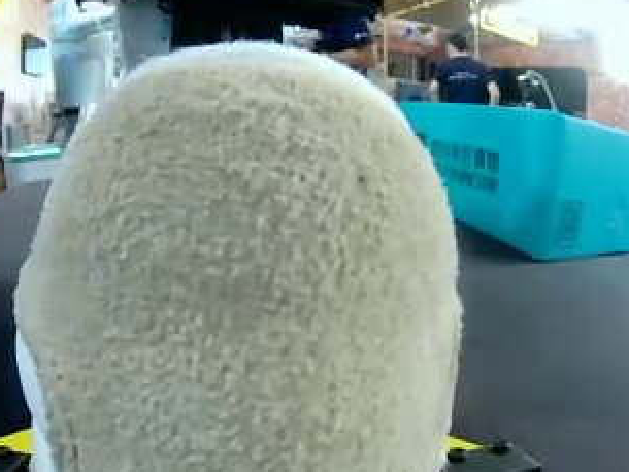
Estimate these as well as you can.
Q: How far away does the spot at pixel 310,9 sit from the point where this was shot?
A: The distance between the lens and the spot at pixel 310,9 is 0.180 m.
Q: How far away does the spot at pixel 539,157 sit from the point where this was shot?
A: The distance between the lens and the spot at pixel 539,157 is 0.379 m.
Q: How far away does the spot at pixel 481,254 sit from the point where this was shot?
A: The distance between the lens and the spot at pixel 481,254 is 0.394 m.
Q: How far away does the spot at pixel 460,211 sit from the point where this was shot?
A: The distance between the lens and the spot at pixel 460,211 is 0.505 m.
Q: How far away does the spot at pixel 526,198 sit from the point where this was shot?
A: The distance between the lens and the spot at pixel 526,198 is 0.400 m.
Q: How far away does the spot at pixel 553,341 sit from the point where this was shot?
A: The distance between the lens and the spot at pixel 553,341 is 0.240 m.
